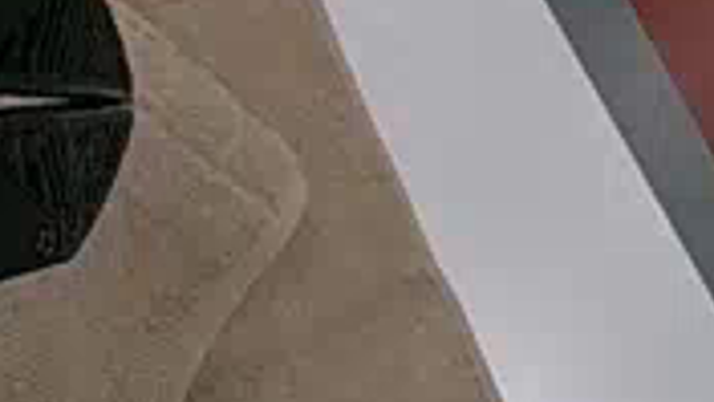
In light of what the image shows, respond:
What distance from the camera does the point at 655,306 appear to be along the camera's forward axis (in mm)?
513

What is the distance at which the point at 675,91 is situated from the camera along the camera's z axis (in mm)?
2132

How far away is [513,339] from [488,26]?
0.173 m

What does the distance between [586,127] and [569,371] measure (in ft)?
0.479

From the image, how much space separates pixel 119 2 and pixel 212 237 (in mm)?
90

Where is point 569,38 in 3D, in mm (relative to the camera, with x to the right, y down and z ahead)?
(478, -363, 1913)

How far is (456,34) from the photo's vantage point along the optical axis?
18.41 inches

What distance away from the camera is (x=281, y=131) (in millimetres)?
373

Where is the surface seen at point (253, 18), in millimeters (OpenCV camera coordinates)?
(-44, -80, 381)

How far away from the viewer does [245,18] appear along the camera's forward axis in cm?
37.9

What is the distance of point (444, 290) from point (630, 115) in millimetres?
1696

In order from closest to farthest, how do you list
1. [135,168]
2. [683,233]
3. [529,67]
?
1. [135,168]
2. [529,67]
3. [683,233]

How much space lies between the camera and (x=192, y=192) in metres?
0.301

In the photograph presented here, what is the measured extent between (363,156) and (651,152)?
1735 mm

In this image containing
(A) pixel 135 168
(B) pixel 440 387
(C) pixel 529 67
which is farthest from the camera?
(C) pixel 529 67

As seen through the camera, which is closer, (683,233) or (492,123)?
(492,123)

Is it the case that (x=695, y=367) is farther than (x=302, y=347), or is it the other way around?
(x=695, y=367)

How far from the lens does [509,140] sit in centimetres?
47.2

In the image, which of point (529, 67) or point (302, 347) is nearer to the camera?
point (302, 347)

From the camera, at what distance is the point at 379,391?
36.7cm

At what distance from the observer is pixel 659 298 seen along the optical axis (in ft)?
1.695

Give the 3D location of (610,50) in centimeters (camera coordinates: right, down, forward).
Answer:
(59.6, -35.2, 199.9)

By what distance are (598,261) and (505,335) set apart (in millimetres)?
90
